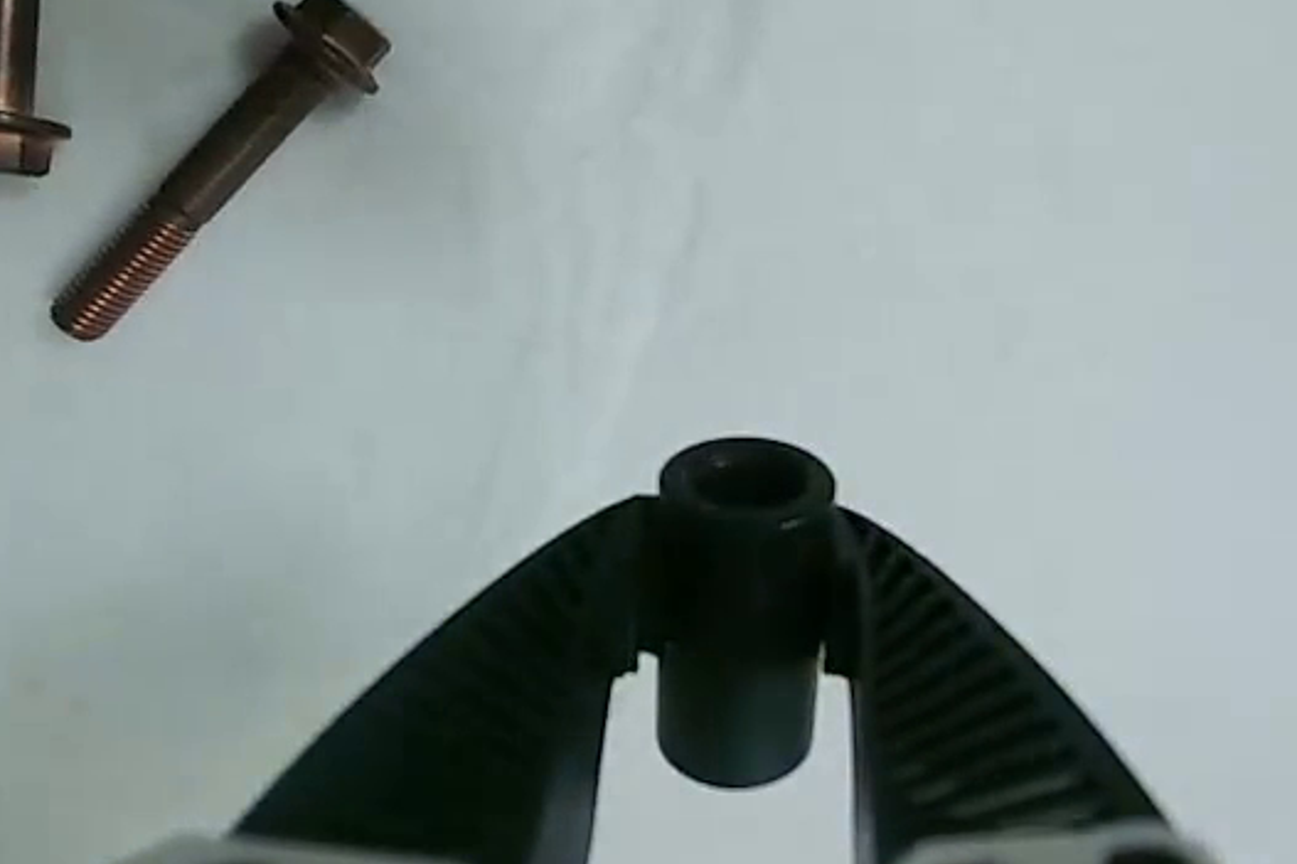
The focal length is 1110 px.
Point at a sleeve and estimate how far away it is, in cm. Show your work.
Pixel: (739, 616)
Endpoints: (746, 439), (746, 786)
Apparent size = 786 - 439 = 347 px
Physical size ≈ 4.2 cm
Distance = focal length × physical size / apparent size = 1110 × 4.2 / 347 = 13.4 cm
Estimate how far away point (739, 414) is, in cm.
21.7
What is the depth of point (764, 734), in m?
0.134
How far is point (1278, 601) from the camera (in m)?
0.252
